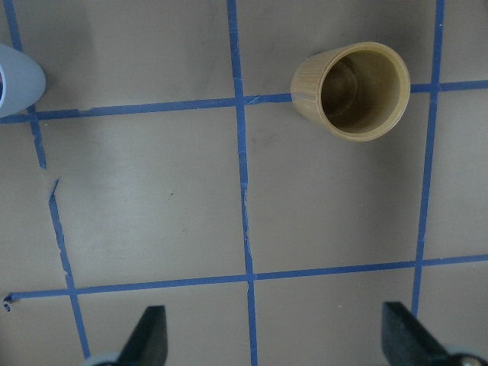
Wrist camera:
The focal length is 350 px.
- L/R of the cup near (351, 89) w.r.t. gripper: right
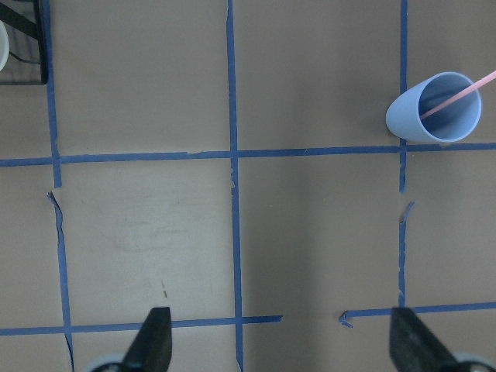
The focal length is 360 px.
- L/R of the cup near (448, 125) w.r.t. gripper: right
